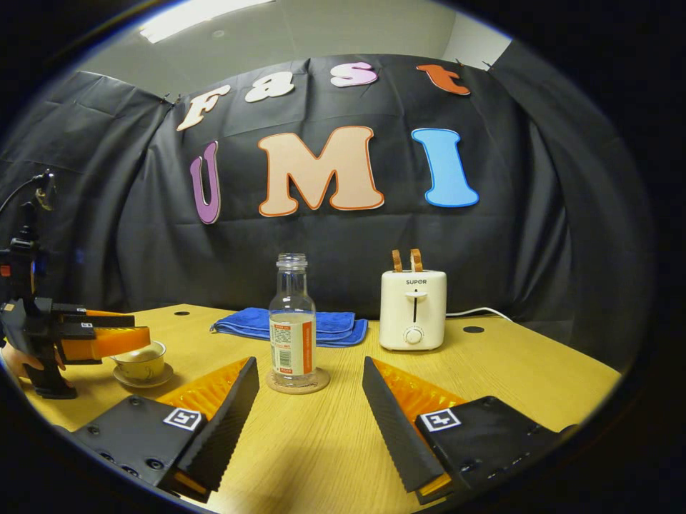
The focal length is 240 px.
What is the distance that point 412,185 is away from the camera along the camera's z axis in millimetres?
595

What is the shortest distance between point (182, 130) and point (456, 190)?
1.17 metres

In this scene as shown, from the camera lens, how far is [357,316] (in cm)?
63.7

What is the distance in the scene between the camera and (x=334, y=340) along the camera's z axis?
435 millimetres

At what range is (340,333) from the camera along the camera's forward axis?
457mm

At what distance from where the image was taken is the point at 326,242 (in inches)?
25.09

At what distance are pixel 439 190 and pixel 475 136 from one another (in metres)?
0.29

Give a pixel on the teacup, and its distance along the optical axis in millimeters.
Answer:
[141,365], 160 millimeters

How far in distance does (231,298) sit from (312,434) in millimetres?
657

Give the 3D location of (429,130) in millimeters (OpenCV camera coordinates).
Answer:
(286, -450, 581)

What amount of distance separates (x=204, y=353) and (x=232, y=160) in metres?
0.71

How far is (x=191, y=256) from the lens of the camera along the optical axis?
2.352ft

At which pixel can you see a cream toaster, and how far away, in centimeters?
[413, 310], 37.6 centimeters

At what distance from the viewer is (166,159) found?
0.71m

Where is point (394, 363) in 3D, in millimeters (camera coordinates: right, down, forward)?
(92, 200, 337)

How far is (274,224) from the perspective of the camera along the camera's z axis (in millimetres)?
662

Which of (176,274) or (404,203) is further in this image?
(176,274)

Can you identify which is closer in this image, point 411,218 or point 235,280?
point 411,218

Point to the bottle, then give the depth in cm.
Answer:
(292, 328), 25.0 cm

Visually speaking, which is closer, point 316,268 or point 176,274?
point 316,268
